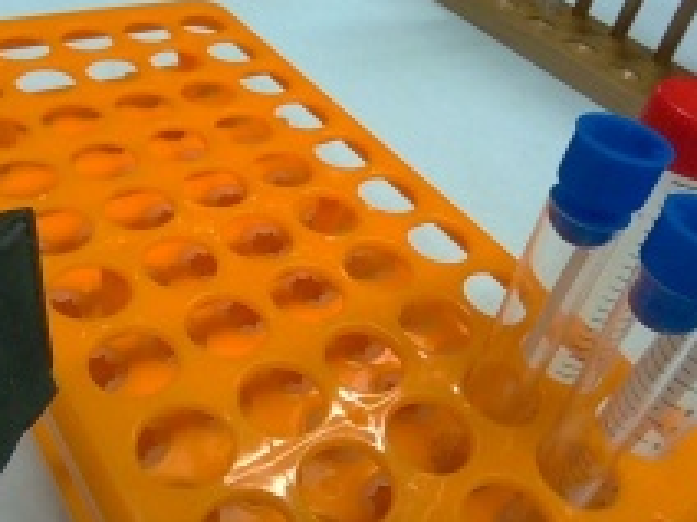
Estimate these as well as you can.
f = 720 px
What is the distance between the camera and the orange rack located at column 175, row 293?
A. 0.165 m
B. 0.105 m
A
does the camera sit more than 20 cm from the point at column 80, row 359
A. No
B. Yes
A
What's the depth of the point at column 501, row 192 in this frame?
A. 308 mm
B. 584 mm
A
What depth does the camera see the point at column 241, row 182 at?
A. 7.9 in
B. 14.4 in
A
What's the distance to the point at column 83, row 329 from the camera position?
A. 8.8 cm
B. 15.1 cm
B
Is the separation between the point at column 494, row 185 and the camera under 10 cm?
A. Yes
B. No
B
